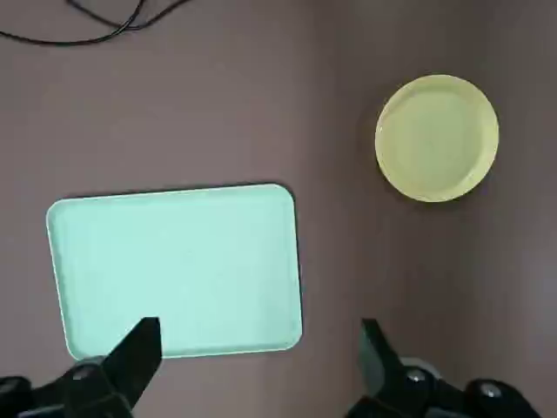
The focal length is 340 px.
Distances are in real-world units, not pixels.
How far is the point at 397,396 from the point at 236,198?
0.453m

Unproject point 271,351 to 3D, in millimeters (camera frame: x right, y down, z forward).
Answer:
(-13, 225, 552)

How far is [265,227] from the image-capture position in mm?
528

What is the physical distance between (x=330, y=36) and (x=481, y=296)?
475 mm

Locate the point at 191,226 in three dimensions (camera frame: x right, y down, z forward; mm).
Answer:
(-138, 20, 526)

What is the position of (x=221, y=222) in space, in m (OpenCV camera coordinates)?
(-0.091, 0.013, 0.526)

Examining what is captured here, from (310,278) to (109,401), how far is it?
47.3 centimetres

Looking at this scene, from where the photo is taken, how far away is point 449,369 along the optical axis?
558 millimetres

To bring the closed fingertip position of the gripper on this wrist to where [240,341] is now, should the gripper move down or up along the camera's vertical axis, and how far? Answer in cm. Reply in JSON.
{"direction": "down", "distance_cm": 15.8}

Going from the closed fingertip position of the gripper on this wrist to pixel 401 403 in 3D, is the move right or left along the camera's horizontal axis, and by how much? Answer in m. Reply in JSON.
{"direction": "right", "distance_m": 0.037}

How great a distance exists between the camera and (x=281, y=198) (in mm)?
522

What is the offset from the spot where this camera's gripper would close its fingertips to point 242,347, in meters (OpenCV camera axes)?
(-0.053, 0.168, 0.393)

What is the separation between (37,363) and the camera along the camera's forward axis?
1.803 feet

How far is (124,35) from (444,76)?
0.474m

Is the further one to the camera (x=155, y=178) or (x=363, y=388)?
(x=363, y=388)

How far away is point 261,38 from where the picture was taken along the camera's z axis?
0.496 meters

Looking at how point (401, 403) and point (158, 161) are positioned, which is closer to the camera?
point (401, 403)

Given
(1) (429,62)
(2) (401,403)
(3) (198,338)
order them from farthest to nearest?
(3) (198,338), (1) (429,62), (2) (401,403)

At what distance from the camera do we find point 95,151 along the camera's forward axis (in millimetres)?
511

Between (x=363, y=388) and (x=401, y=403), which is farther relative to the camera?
(x=363, y=388)

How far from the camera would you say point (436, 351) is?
0.554 m

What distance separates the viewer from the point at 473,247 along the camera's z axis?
53.7 centimetres

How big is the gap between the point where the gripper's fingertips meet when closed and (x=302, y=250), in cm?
38.1

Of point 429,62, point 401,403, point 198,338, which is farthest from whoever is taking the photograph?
point 198,338

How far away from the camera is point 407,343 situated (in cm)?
55.2

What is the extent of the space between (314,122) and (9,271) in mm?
534

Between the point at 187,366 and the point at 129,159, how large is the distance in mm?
344
